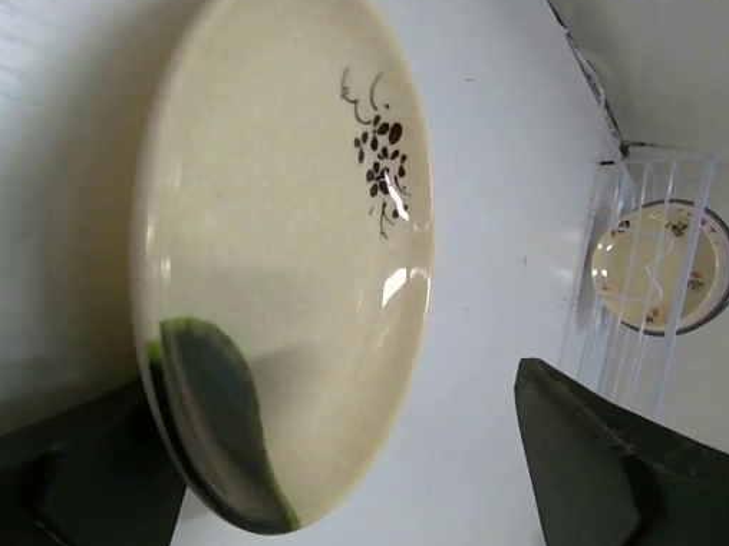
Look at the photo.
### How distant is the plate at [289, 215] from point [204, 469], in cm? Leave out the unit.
7.4

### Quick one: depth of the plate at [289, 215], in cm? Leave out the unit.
16.2

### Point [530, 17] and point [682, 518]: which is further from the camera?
point [530, 17]

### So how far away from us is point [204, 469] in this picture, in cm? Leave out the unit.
11.8

